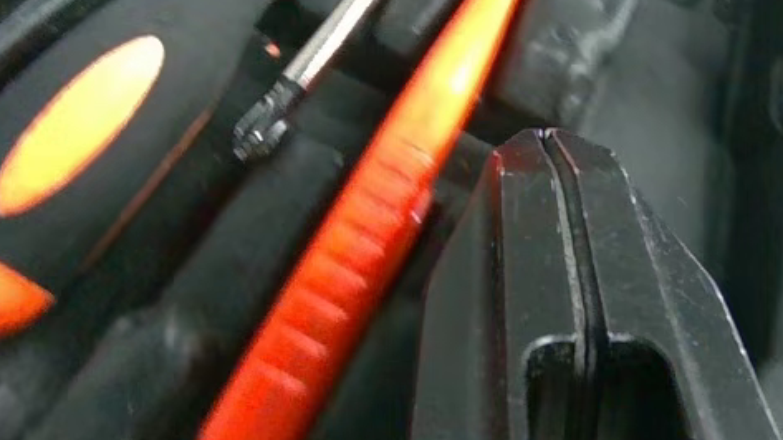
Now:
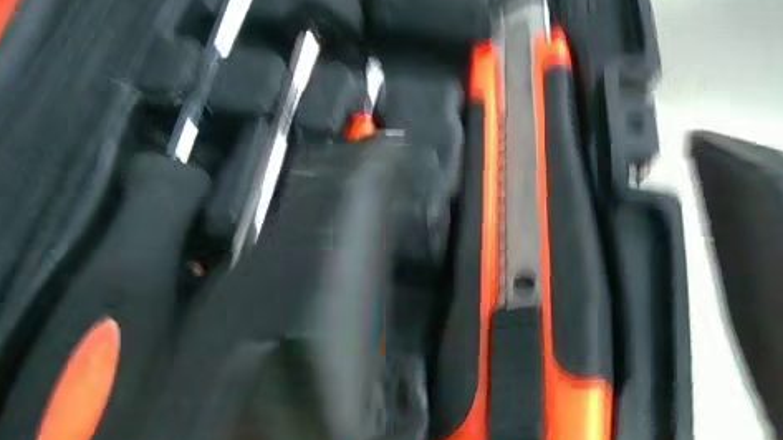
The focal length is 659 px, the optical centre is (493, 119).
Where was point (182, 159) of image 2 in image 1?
out of view
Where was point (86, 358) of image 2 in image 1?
[115, 69]
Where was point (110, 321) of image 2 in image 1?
[155, 41]
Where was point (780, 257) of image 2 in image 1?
on the gripper
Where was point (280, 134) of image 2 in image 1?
out of view
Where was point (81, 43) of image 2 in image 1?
out of view
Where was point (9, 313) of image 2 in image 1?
out of view
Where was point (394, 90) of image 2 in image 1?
out of view
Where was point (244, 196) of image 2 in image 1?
out of view
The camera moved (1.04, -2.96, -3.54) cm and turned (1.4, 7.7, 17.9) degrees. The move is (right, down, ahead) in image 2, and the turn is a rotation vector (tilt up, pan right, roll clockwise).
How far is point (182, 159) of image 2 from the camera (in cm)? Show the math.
In image 1: out of view, so can't triangulate
Depth ≈ 14.9 cm
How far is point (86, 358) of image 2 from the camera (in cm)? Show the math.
In image 1: (115, 69)
Lens distortion: too large to triangulate
Depth ≈ 11.9 cm
